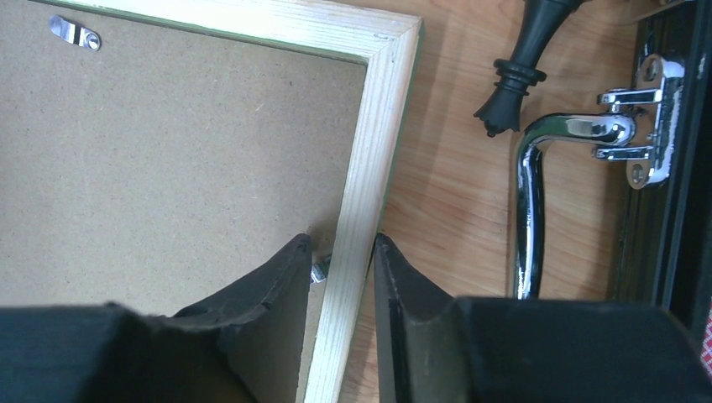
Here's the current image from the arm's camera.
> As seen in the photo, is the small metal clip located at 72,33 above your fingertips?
Yes.
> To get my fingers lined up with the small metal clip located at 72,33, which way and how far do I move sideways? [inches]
Left: 4.4 inches.
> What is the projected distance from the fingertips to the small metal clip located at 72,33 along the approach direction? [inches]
2.7 inches.
